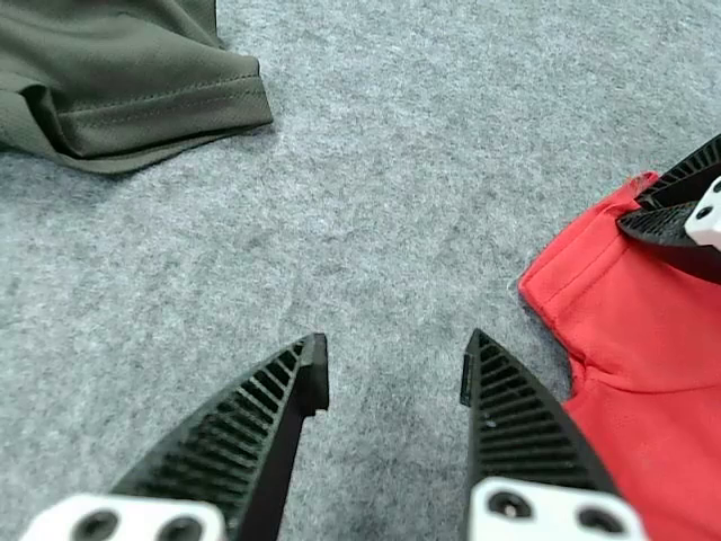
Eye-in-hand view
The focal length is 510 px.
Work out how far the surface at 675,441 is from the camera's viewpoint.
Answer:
15.2 centimeters
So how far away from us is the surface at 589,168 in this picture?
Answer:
20.9 centimeters
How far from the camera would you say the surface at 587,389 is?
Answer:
16.0 centimeters
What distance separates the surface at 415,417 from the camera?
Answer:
15.9 centimeters
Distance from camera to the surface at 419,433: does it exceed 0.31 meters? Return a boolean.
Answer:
False
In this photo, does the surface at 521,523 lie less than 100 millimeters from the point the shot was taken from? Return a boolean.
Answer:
True
